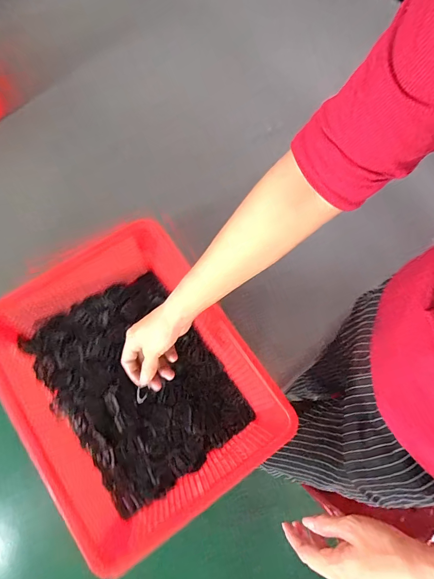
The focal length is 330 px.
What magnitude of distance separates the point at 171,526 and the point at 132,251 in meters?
0.384

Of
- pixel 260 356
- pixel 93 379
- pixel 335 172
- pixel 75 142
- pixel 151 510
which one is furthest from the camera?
pixel 75 142

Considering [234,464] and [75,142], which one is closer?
[234,464]

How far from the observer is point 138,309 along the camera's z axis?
554 mm

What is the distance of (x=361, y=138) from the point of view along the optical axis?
0.266 meters

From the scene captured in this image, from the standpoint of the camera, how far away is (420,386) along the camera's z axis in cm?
34.9

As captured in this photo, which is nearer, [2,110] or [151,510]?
[151,510]

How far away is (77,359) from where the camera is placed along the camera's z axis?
506 millimetres

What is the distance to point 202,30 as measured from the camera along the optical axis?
106.7 cm

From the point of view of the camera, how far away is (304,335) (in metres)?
0.588

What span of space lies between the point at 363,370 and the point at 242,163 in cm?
61.7

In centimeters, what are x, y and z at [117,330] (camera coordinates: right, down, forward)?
(-16.4, 6.8, 53.2)

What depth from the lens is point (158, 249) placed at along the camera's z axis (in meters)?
0.543

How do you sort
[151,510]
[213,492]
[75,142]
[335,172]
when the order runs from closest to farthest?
[335,172], [213,492], [151,510], [75,142]

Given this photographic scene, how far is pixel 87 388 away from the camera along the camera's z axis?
19.37 inches

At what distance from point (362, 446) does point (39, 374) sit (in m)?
0.480

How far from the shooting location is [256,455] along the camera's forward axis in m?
0.409

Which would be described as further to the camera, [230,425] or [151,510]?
[230,425]

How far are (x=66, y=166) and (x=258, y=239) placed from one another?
0.518 m

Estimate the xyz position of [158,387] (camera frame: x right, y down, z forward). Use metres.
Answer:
(-0.081, 0.135, 0.442)

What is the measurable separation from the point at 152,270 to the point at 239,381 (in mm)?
235

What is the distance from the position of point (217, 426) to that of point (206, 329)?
15.4 centimetres

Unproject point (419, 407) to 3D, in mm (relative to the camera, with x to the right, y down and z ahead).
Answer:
(216, 128, 357)
